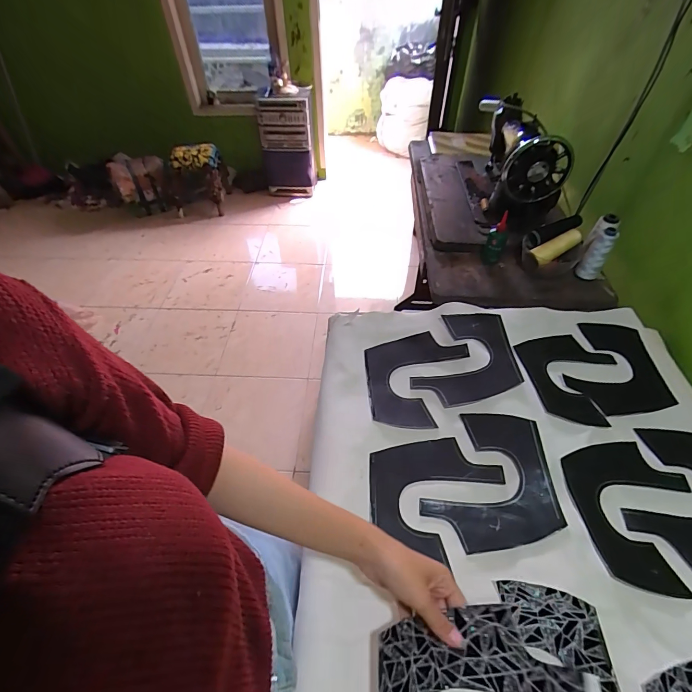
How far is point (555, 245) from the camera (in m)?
0.777
